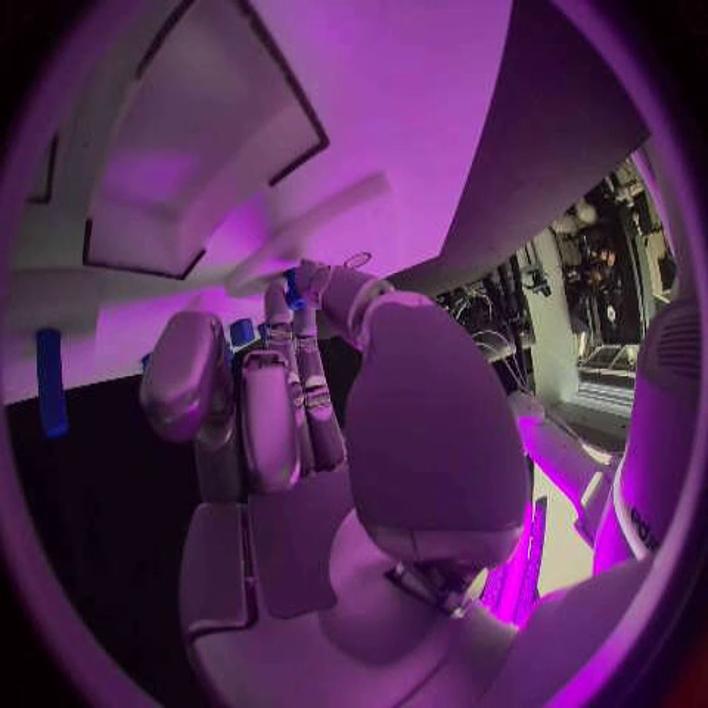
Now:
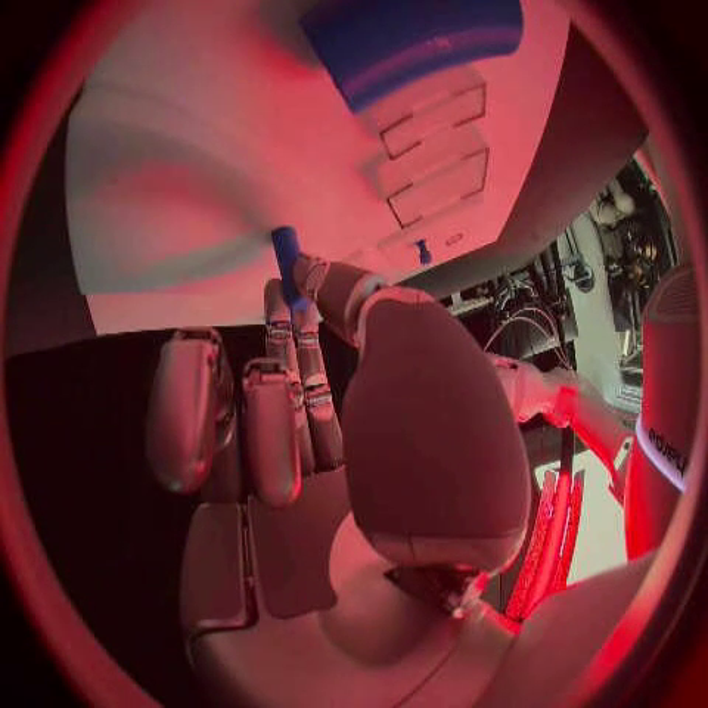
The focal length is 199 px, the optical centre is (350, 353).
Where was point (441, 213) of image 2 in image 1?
[300, 224]
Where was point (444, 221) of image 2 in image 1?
[319, 238]
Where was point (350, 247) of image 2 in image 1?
[175, 300]
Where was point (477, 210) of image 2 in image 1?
[387, 210]
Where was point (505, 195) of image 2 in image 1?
[440, 182]
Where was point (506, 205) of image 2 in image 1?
[446, 202]
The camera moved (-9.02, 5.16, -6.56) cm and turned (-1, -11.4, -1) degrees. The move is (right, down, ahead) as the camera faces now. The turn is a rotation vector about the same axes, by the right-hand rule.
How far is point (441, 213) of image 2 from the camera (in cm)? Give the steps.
Same point in image 1: (300, 224)
Lens distortion: too large to triangulate
Estimated depth ≈ 15.5 cm
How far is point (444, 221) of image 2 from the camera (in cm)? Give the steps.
Same point in image 1: (319, 238)
Lens distortion: too large to triangulate
Estimated depth ≈ 17.0 cm
